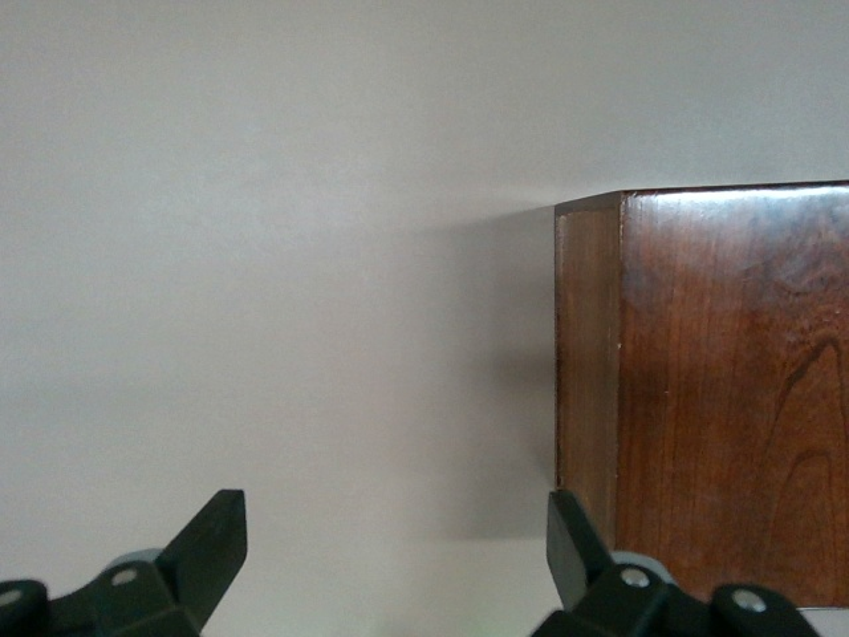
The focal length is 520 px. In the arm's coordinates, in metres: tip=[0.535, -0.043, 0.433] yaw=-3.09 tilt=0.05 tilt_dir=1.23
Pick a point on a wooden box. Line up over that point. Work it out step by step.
Wooden box: at (703, 297)
Going straight down, the gripper lands at: (427, 325)
Gap right in the image ≈ 0.211 m
Gap up in the image ≈ 0.046 m
Image right, in the arm's axes = (cos(yaw), sin(yaw)) = (cos(-3.09), sin(-3.09)) = (-0.999, -0.052)
Image up, in the arm's axes = (-sin(yaw), cos(yaw)) = (0.052, -0.999)
Move = gap right × image right + gap up × image up = 0.211 × (-0.999, -0.052) + 0.046 × (0.052, -0.999) = (-0.208, -0.057) m
Goal = tip + move = (0.535, -0.043) + (-0.208, -0.057) = (0.327, -0.100) m
Distance to move = √((-0.208)² + (-0.057)²) = 0.216 m
Lined up before moving (within 0.02 m)? 0.216 ≥ 0.02, so no
